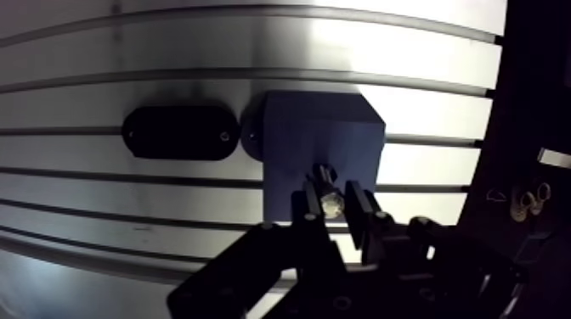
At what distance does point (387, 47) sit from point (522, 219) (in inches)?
69.00

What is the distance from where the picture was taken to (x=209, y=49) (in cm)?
23.8

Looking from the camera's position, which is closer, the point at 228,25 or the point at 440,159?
the point at 228,25

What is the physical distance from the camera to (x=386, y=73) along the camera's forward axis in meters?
0.241

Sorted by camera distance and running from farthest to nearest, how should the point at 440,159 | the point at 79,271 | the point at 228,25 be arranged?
1. the point at 79,271
2. the point at 440,159
3. the point at 228,25

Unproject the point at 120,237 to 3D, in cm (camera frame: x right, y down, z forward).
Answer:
(-17.2, 8.4, 33.1)

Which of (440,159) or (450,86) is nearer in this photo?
(450,86)

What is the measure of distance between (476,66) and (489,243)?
5.973 feet

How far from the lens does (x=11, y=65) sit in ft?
0.793

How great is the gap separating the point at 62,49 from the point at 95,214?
0.183 meters

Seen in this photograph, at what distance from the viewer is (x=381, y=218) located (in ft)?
0.436

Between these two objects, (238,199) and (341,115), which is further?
(238,199)

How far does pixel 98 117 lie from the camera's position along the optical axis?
0.267 meters

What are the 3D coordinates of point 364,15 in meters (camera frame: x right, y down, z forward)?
(0.071, -0.114, 0.228)

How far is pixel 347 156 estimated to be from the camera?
199 mm

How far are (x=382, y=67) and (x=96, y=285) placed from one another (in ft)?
1.355

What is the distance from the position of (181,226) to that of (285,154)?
0.172 m

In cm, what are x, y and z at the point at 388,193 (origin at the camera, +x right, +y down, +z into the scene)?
(10.9, 2.9, 29.4)

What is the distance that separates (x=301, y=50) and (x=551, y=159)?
1813mm

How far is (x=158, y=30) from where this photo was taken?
9.11 inches

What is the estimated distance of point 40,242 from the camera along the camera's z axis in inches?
13.80

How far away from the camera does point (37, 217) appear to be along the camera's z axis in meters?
0.329

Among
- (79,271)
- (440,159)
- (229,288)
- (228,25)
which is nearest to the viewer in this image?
(229,288)
